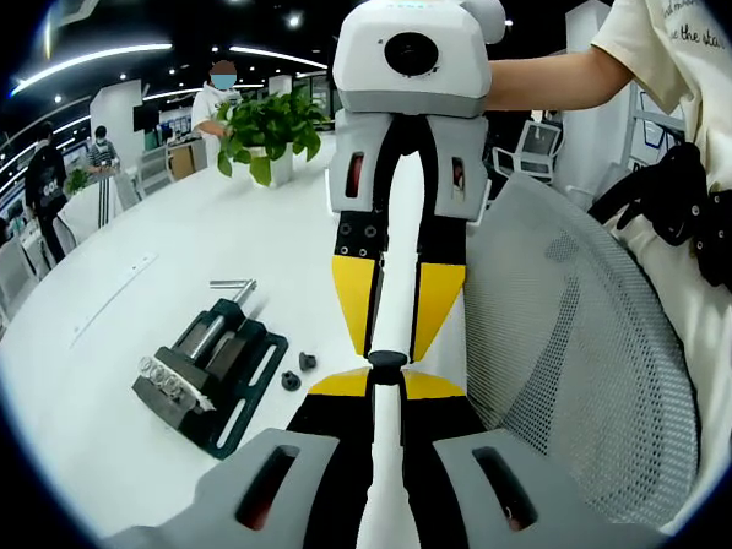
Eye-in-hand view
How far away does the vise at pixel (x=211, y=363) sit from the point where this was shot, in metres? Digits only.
0.210

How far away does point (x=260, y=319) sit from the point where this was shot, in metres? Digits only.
0.298

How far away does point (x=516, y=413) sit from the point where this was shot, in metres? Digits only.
0.185

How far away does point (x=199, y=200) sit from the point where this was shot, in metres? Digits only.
0.684

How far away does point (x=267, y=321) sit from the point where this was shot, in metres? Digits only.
0.295

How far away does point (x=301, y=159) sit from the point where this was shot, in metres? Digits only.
1.041

